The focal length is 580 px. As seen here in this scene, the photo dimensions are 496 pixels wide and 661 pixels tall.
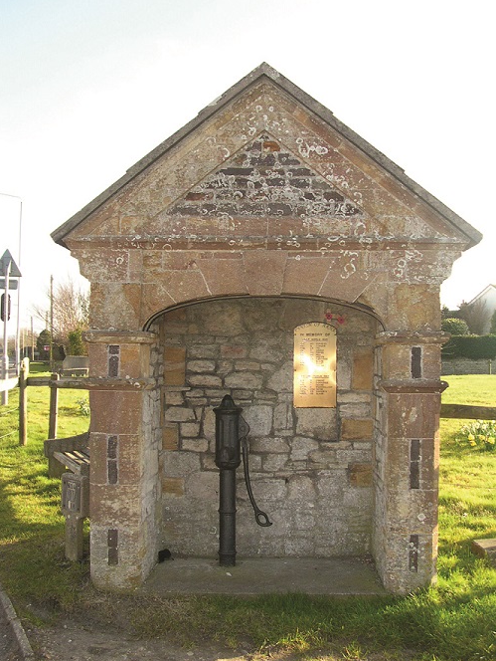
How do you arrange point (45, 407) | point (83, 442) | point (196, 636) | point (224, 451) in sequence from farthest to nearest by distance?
point (45, 407)
point (83, 442)
point (224, 451)
point (196, 636)

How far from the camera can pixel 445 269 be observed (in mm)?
5453

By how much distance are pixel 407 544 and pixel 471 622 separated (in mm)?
861

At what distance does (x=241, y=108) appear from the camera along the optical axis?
5.59 m

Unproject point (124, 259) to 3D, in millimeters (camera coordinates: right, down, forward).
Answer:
(-1180, -681, 5560)

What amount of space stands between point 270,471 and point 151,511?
54.7 inches

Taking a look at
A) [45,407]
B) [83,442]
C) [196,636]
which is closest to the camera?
[196,636]

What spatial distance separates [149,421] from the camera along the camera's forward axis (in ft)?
19.8

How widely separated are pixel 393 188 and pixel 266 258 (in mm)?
1351

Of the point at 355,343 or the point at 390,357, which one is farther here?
the point at 355,343

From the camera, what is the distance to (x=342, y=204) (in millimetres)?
5498

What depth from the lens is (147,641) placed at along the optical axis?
4768mm

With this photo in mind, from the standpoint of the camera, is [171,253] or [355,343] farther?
[355,343]

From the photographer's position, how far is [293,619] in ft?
16.4

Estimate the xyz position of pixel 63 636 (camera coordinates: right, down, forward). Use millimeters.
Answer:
(-1552, 2566, 4867)

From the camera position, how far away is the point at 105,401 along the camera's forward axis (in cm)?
557

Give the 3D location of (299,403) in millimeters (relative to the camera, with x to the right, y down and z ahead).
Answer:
(585, 827, 6578)

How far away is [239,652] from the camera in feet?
15.2

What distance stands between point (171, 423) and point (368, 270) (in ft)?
9.28

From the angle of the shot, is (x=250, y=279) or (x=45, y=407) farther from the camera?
(x=45, y=407)

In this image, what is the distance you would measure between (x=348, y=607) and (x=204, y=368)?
2868 mm

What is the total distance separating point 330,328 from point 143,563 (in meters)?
3.14

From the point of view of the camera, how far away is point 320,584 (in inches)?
224
